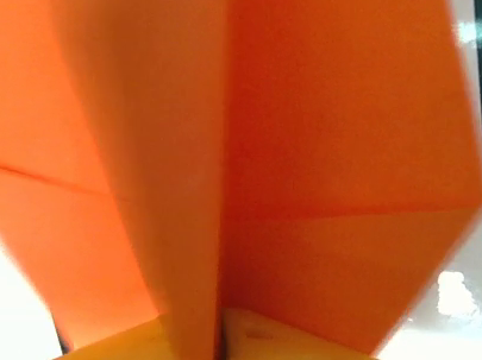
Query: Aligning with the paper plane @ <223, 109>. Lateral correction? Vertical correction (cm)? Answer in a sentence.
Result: The offset is 0 cm right and 4 cm up.
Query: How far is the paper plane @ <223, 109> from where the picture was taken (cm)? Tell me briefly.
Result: Maybe 9 cm.
